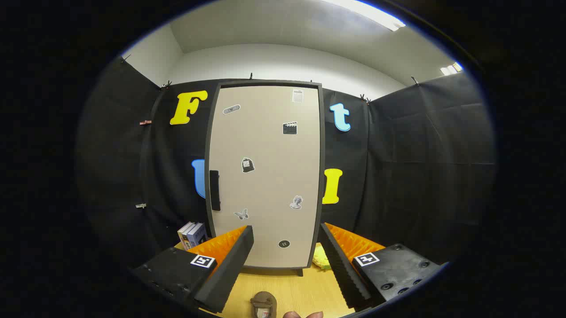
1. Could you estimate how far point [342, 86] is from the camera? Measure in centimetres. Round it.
112 centimetres
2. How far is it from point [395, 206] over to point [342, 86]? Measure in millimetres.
1234 millimetres
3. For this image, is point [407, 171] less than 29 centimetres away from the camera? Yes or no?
no
